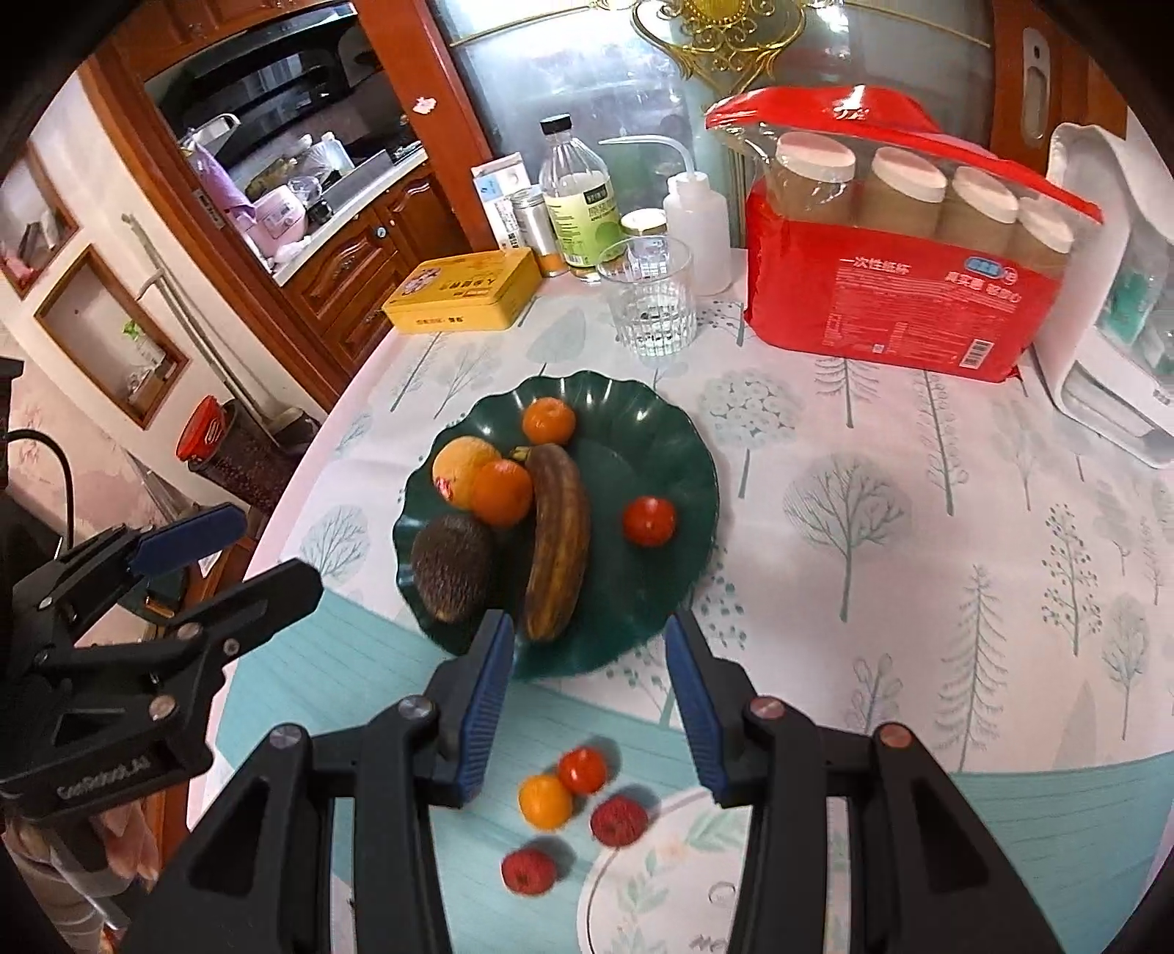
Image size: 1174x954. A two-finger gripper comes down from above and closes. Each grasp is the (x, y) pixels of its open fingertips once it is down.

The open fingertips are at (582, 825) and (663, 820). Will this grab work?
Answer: Yes

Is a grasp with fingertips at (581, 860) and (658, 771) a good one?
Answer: Yes

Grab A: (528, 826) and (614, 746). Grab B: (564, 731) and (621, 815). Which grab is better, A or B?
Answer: A

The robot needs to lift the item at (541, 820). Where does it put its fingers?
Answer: [[533, 836], [598, 729]]

